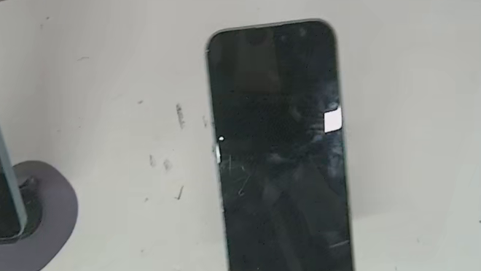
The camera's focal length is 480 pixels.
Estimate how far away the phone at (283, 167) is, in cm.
25.3
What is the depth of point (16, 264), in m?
0.36
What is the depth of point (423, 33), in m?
0.42
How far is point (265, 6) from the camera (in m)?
0.45
